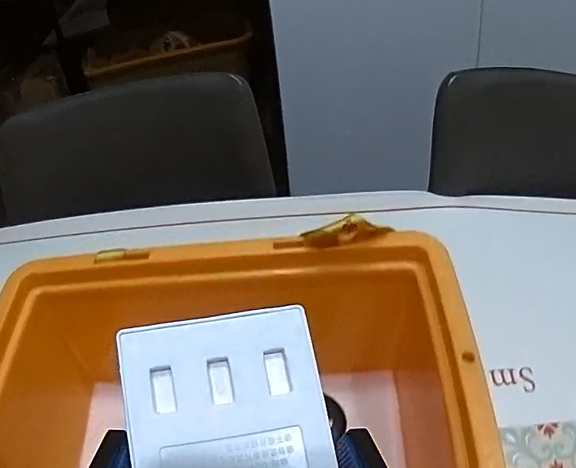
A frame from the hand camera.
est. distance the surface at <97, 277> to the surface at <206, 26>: 91.2 cm.
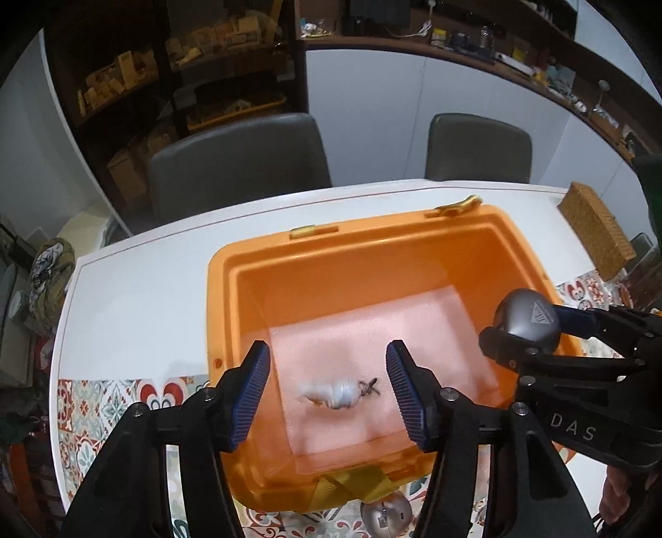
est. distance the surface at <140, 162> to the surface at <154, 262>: 74.2 cm.
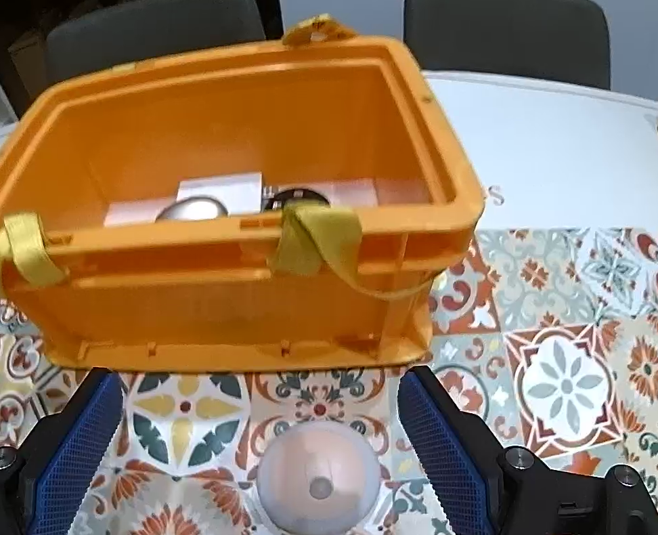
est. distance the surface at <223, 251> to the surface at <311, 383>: 13.5 cm.
